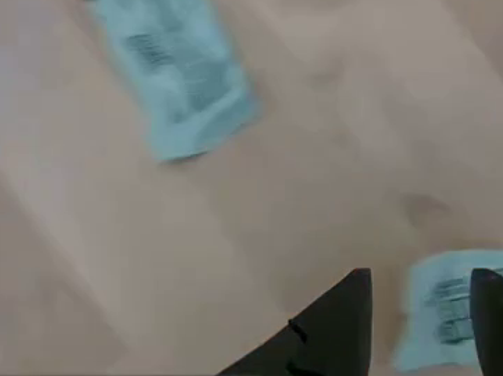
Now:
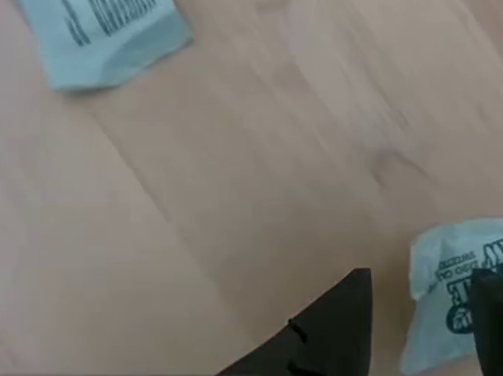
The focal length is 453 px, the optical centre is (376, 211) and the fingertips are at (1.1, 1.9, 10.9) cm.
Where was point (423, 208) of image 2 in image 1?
[450, 243]
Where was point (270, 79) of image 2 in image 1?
[326, 140]
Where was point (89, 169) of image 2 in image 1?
[186, 218]
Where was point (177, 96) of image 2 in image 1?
[252, 158]
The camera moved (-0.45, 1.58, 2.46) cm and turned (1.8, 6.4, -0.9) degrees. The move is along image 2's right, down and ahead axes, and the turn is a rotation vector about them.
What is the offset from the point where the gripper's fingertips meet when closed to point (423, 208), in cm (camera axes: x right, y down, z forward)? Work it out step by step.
Same point in image 1: (450, 243)
Lens distortion: small
Corrected for the turn = (450, 243) rotated by (-1.8, -6.4, 0.9) degrees = (398, 258)
Parallax in y = 258 - 208 = 50 px
Pixels from centre = 258 - 211 = 47 px
Depth = (focal length × move down - pixels from centre × move ahead) / parallax = (453 × 1.58 - 47 × 2.46) / 50 = (715.74 - 115.62) / 50 = 600.12 / 50 = 12.0 cm
Right of the camera = (x - centre x) × depth / focal length = (423 - 376) × 12.0 / 453 = 1.2 cm
Down from the camera = (y - centre y) × depth / focal length = (208 - 211) × 12.0 / 453 = -0.1 cm
From the fingertips = (right, down, depth) - fingertips = (1.2, -0.1, 12.0) - (1.1, 1.9, 10.9) = (0.1, -2.0, 1.1) cm
Between the fingers? no
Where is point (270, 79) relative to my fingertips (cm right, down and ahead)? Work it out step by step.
Same point in image 1: (326, 140)
Lens distortion: small
Corrected for the turn = (326, 140) rotated by (-1.8, -6.4, 0.9) degrees = (275, 152)
Parallax in y = 152 - 79 = 73 px
Pixels from centre = 152 - 211 = -59 px
Depth = (focal length × move down - pixels from centre × move ahead) / parallax = (453 × 1.58 - (-59) × 2.46) / 73 = (715.74 - (-145.14)) / 73 = 860.88 / 73 = 11.8 cm
Right of the camera = (x - centre x) × depth / focal length = (270 - 376) × 11.8 / 453 = -2.8 cm
Down from the camera = (y - centre y) × depth / focal length = (79 - 211) × 11.8 / 453 = -3.4 cm
From the fingertips = (right, down, depth) - fingertips = (-2.8, -3.4, 11.8) - (1.1, 1.9, 10.9) = (-3.9, -5.3, 0.9) cm
Between the fingers? no
